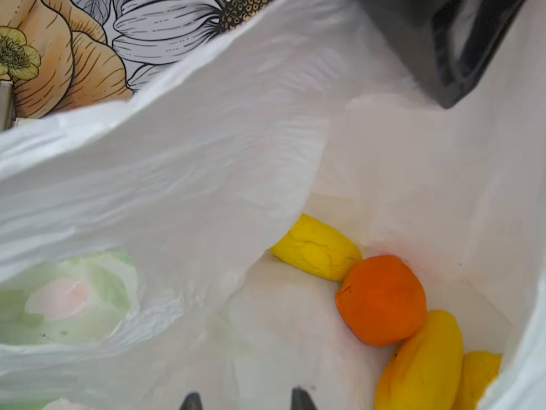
Is the orange fruit's width under 30 mm?
Answer: No.
